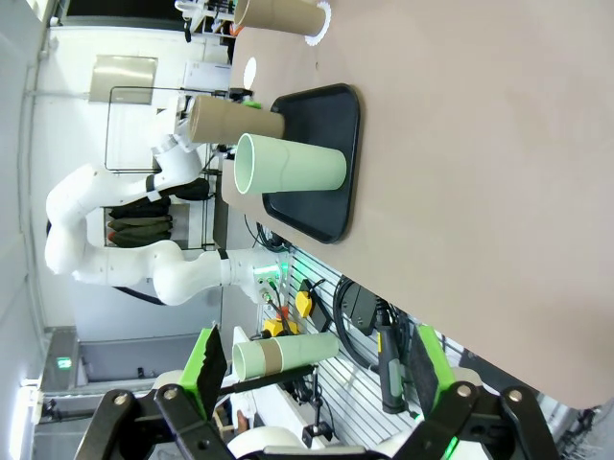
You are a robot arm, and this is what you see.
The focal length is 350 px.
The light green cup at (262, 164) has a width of 7 centimetres.
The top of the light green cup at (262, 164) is 16 centimetres above the tabletop.
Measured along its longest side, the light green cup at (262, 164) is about 17 centimetres.
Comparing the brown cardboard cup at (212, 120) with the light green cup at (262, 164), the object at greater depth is the brown cardboard cup.
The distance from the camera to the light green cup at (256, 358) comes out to 72 centimetres.
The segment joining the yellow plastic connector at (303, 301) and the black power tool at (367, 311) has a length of 25 centimetres.
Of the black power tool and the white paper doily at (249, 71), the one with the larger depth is the white paper doily.
